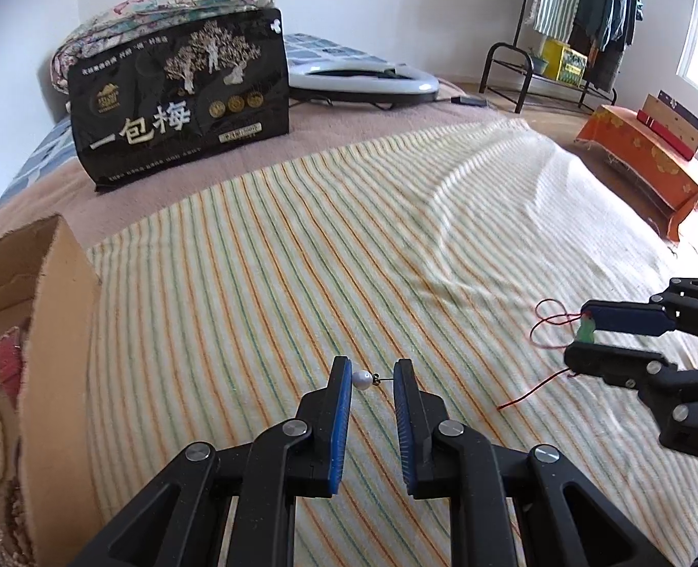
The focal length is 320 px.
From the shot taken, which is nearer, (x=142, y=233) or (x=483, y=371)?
(x=483, y=371)

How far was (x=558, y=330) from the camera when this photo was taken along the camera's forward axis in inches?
6.71

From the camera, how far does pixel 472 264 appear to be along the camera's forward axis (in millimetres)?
201

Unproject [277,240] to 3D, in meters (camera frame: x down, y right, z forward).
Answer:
(-0.029, -0.048, 0.208)

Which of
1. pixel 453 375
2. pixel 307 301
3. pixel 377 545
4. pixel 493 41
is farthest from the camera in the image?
pixel 493 41

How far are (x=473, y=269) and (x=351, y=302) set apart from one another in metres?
0.085

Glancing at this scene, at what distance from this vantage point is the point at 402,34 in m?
1.345

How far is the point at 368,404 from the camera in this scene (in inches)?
5.59

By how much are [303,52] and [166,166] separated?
75.3cm

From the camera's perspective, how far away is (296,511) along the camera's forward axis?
0.109 metres

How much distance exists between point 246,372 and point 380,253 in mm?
110

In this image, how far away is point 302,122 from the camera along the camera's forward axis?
341 millimetres

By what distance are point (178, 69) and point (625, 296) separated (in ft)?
1.506

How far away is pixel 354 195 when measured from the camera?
239 millimetres

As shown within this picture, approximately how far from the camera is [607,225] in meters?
0.249

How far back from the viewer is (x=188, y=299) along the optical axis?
0.174m

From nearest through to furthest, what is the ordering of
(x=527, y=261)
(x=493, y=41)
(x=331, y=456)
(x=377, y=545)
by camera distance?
(x=331, y=456), (x=377, y=545), (x=527, y=261), (x=493, y=41)

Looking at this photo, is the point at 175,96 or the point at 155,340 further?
the point at 175,96

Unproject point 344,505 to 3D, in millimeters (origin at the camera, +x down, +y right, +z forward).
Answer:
(95, -4, 112)

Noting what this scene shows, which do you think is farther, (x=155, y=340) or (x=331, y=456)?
(x=155, y=340)

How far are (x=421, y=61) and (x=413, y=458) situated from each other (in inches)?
80.93

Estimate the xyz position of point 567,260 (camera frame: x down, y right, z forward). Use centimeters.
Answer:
(-2.0, 17.5, 21.0)

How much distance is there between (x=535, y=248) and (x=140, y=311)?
28.2 centimetres
